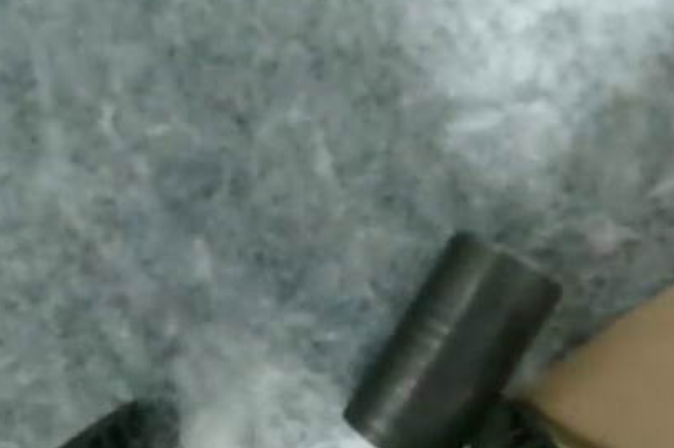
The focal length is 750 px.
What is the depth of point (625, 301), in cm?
12.0
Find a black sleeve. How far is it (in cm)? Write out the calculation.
Position in the image: (454, 352)
Endpoints: (399, 323), (505, 387)
Span in the image = sqrt((505 - 399)^2 + (387 - 323)^2) = 124 px
True span: about 1.8 cm
Distance from the camera = focal length * true span / span in the image = 750 * 1.8 / 124 = 10.9 cm
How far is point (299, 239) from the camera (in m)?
0.115
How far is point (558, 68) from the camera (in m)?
0.115
